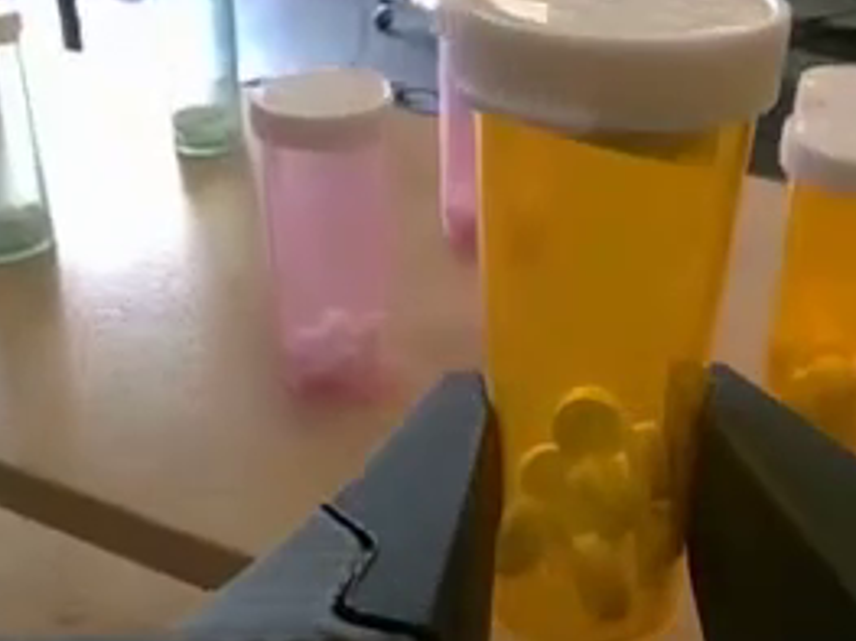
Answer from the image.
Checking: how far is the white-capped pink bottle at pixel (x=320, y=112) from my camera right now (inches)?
I'd estimate 7.4 inches.
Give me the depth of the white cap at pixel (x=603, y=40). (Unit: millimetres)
Looks like 76 millimetres.
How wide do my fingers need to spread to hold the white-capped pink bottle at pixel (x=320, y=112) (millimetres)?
My estimate is 23 millimetres.
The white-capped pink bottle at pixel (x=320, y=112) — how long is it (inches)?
It's 2.6 inches long.
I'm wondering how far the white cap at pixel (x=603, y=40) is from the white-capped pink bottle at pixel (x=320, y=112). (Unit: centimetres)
Around 11.8 centimetres.
